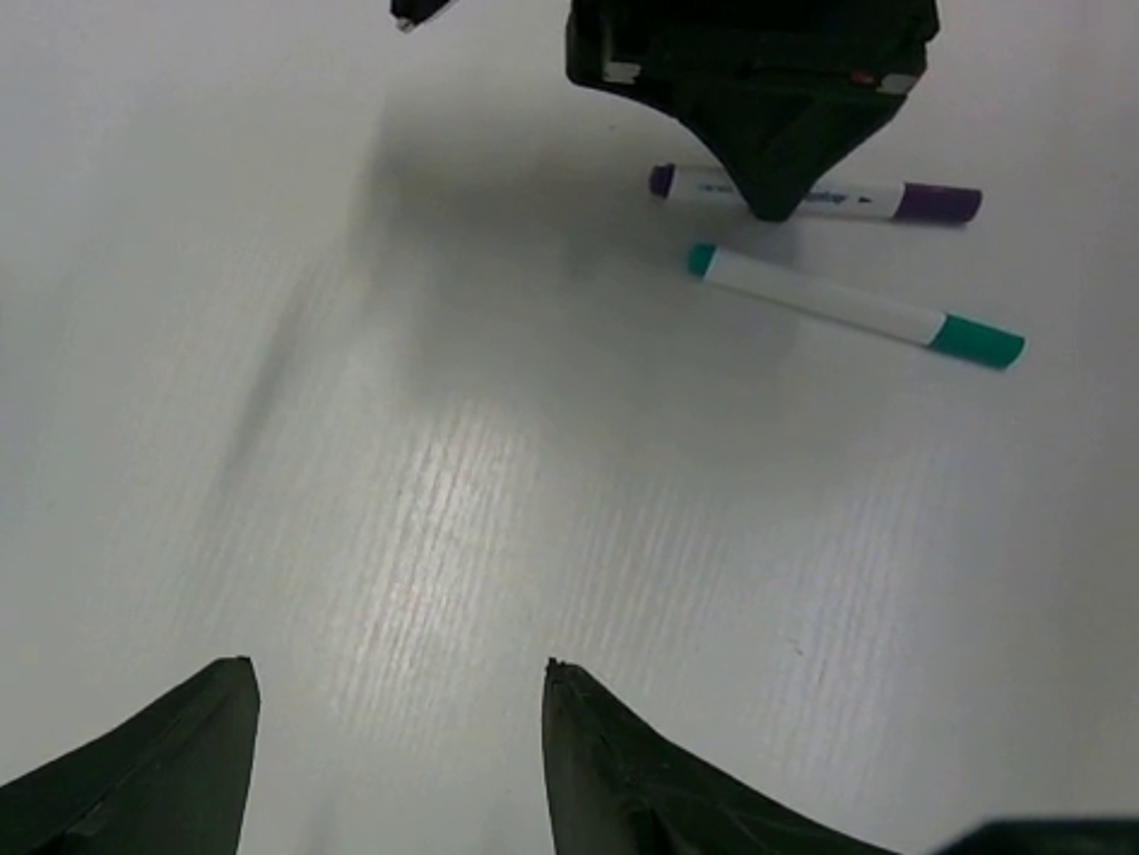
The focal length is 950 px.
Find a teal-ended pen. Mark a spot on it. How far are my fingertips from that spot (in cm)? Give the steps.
Where the fingertips would meet: at (390, 687), depth ≈ 14.9 cm
Teal-ended pen: at (945, 333), depth ≈ 34.0 cm
Forward = object depth - fingertip depth = 34.0 - 14.9 = 19.1 cm
Right of the fingertips ≈ 19.3 cm
Down from the fingertips ≈ -10.4 cm
Straight-line distance = sqrt(forward^2 + right^2 + down^2) = sqrt(19.1^2 + 19.3^2 + (-10.4)^2) = 29.1 cm
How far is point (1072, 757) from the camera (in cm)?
31.2
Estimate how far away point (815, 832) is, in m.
0.081
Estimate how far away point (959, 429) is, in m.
0.337
